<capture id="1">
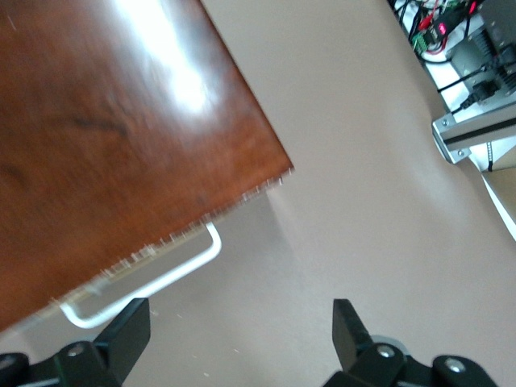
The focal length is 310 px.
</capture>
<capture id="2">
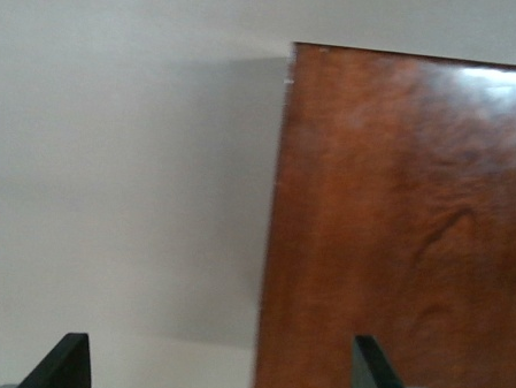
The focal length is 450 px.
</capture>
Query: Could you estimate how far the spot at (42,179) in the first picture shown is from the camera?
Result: about 0.253 meters
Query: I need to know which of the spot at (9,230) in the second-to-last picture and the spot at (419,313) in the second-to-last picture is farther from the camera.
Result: the spot at (419,313) in the second-to-last picture
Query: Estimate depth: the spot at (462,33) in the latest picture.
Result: about 0.529 meters
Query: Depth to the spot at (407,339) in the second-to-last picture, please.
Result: about 0.510 meters
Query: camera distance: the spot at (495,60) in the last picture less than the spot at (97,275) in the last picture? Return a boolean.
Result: true
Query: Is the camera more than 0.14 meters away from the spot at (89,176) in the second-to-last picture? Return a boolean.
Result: true
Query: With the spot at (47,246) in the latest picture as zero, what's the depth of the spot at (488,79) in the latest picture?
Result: about -0.285 meters
